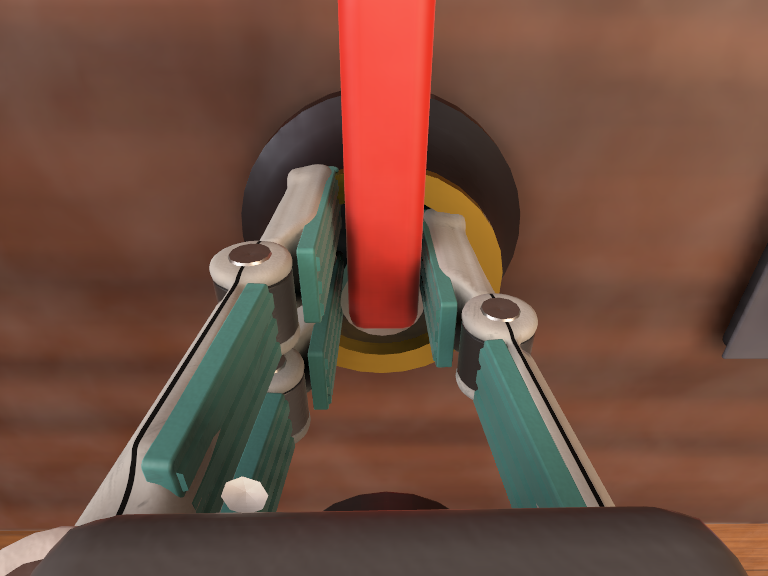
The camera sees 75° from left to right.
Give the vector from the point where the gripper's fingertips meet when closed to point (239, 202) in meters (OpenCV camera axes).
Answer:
(-0.050, -0.025, 0.045)

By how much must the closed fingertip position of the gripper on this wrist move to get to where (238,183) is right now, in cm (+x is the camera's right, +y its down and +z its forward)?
(-5.0, -3.1, 4.1)

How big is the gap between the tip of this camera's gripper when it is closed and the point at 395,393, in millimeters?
111

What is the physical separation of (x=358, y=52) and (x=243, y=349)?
0.059 m

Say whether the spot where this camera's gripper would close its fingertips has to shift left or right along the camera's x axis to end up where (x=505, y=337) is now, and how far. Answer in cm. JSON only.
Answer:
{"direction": "right", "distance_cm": 2.4}

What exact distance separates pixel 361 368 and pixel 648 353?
0.439 feet

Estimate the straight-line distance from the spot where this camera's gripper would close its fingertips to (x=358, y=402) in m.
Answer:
0.116

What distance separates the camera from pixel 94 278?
194 mm

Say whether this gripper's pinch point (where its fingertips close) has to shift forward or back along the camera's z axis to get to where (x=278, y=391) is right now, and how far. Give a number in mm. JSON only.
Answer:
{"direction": "back", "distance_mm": 32}

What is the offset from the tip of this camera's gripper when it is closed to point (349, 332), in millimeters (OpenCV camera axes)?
(-10, 20, 35)

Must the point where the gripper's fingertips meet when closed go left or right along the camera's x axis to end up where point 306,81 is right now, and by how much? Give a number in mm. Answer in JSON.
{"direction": "left", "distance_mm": 23}

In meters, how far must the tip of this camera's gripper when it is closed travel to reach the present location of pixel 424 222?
0.018

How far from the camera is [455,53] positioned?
153mm

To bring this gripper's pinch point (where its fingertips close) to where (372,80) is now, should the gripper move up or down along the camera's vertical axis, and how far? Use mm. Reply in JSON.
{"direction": "up", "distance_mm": 35}

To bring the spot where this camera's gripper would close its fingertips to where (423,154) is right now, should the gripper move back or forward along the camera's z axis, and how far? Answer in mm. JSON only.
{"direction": "back", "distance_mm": 28}

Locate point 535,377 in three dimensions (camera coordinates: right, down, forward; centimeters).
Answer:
(2.6, 1.5, 8.4)

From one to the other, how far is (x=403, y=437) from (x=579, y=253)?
0.400 feet

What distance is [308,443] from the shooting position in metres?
0.247

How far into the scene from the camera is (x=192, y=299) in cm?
20.0

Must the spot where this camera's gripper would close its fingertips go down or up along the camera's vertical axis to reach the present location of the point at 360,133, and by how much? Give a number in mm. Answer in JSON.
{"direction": "up", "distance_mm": 26}
